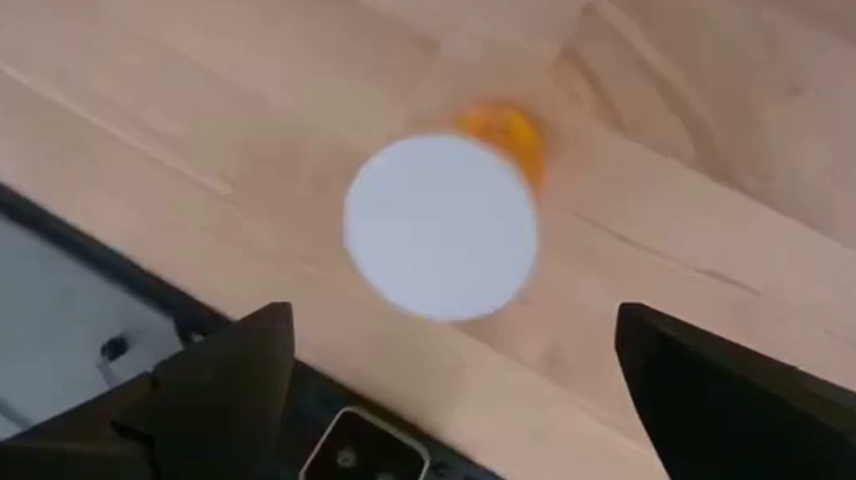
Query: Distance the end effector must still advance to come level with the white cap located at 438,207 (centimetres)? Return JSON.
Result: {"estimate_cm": 1.5}
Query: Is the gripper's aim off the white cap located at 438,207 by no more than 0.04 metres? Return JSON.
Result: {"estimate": true}
